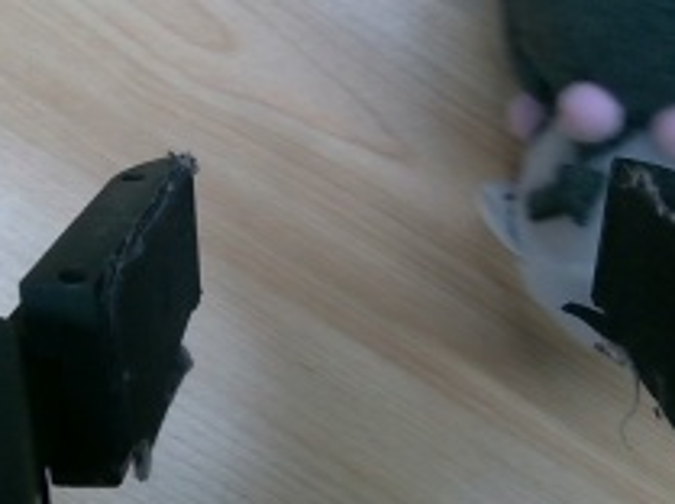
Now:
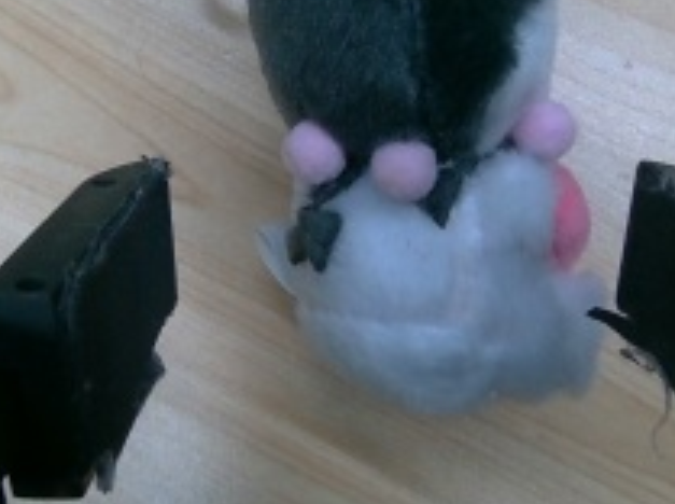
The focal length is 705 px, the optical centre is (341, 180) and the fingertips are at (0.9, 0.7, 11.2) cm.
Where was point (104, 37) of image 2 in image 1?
out of view
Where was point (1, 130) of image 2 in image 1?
[220, 80]
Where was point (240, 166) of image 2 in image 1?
[448, 129]
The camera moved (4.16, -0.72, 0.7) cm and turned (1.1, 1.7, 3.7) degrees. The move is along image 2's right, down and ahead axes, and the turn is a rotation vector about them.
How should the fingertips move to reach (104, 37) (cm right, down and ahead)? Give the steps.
In image 1: out of view, so can't triangulate
Depth by eye: about 16.0 cm
Right of the camera = (x - centre x) * depth / focal length = (104 - 341) * 16.0 / 705 = -5.4 cm
Down from the camera = (y - centre y) * depth / focal length = (37 - 180) * 16.0 / 705 = -3.2 cm
From the fingertips = (right, down, depth) - fingertips = (-5.4, -3.2, 16.0) - (0.9, 0.7, 11.2) = (-6.3, -3.9, 4.8) cm
Between the fingers? no
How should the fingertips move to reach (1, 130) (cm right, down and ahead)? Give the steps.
In image 1: (220, 80)
Lens distortion: small
Without the rotation = (220, 80) rotated by (-1.1, -1.7, -3.7) degrees = (193, 102)
Shift in x = 193 - 1 = 192 px
Pixels from centre = 193 - 341 = -148 px
Depth = (focal length * move right - pixels from centre * move ahead) / shift = (705 * 4.16 - (-148) * 0.7) / 192 = (2932.8 - (-103.6)) / 192 = 3036.4 / 192 = 15.8 cm
Right of the camera = (x - centre x) * depth / focal length = (1 - 341) * 15.8 / 705 = -7.6 cm
Down from the camera = (y - centre y) * depth / focal length = (130 - 180) * 15.8 / 705 = -1.1 cm
From the fingertips = (right, down, depth) - fingertips = (-7.6, -1.1, 15.8) - (0.9, 0.7, 11.2) = (-8.5, -1.8, 4.6) cm
Between the fingers? no
